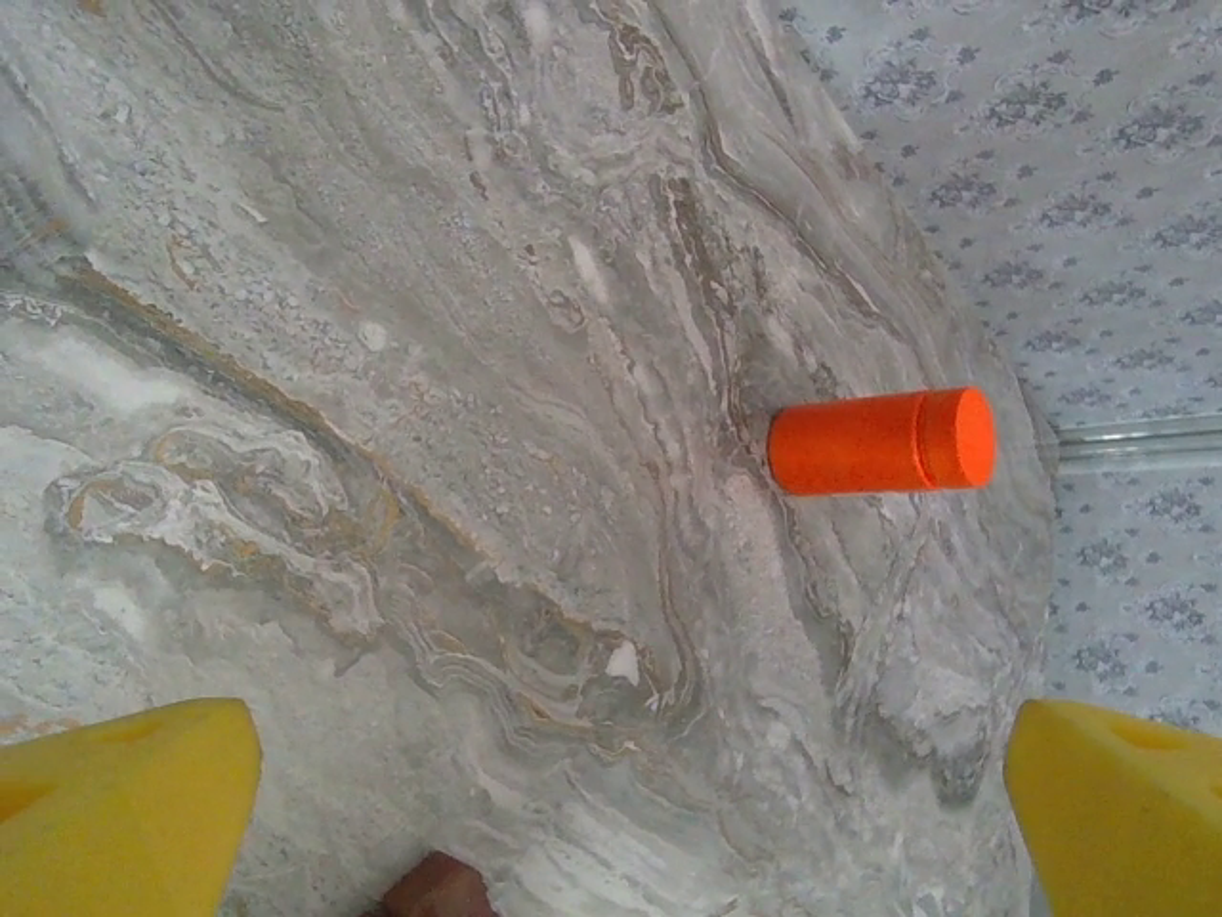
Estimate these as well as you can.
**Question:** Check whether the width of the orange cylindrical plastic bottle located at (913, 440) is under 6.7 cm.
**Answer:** yes

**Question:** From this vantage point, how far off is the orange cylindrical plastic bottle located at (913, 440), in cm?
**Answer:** approximately 36.8 cm

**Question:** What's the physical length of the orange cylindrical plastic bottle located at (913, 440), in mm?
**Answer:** approximately 116 mm

